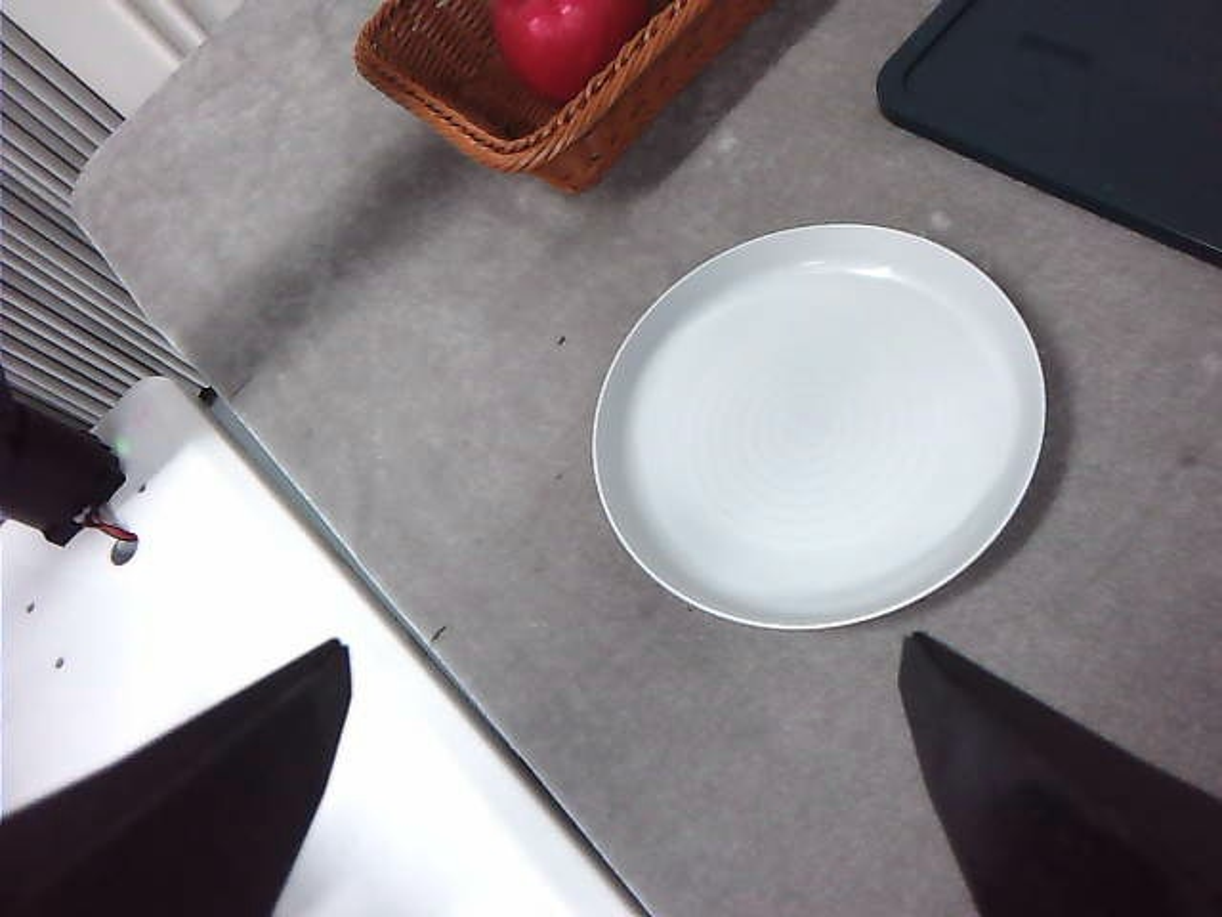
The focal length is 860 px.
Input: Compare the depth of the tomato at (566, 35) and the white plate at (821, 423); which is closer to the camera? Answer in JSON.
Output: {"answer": "white plate"}
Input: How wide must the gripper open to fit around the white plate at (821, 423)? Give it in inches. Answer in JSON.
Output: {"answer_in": 7.3}
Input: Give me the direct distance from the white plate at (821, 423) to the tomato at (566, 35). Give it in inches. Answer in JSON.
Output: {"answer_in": 9.8}
